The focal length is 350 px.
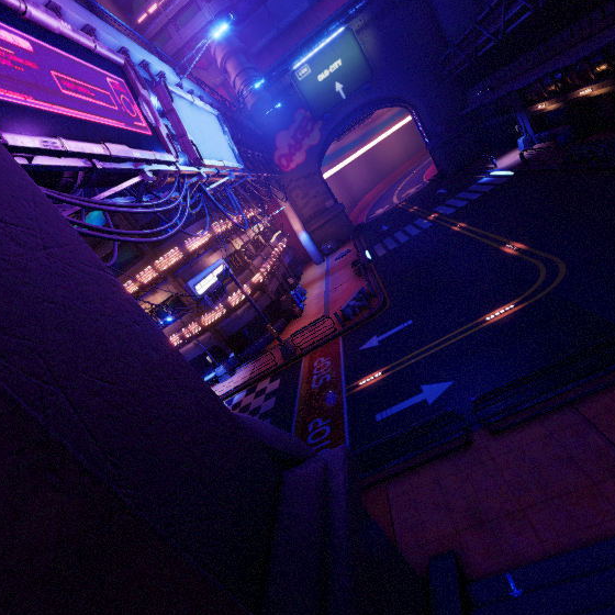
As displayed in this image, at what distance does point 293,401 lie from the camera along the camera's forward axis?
1703cm

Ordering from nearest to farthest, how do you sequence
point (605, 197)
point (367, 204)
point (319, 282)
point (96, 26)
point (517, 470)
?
point (517, 470) → point (96, 26) → point (605, 197) → point (319, 282) → point (367, 204)

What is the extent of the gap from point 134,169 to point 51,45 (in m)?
3.13

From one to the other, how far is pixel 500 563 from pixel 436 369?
6.88m

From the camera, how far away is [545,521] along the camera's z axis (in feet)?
21.7

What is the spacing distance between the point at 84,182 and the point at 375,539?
34.4 feet

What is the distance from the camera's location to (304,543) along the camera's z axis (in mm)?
4088

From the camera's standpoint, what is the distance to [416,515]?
820 centimetres

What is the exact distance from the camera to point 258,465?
15.0 ft

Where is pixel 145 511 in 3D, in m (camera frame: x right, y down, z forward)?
(-1.35, 1.70, 2.87)

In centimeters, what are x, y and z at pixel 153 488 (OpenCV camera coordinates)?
(-136, 160, 305)

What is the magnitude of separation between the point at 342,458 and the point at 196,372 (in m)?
2.62

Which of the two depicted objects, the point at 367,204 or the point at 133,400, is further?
the point at 367,204

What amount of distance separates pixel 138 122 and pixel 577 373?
13850 mm

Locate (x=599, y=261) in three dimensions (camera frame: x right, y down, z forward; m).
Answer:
(10.38, -1.60, 12.61)

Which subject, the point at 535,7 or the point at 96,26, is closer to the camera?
the point at 96,26

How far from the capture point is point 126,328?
3.81 meters

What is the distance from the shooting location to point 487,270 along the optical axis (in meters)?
16.9

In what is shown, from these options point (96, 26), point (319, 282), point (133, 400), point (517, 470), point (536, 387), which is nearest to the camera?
point (133, 400)

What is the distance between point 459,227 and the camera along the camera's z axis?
24290 millimetres

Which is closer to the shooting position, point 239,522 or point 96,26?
point 239,522

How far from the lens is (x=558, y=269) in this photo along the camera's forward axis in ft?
44.7

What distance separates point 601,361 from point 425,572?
6.90 metres
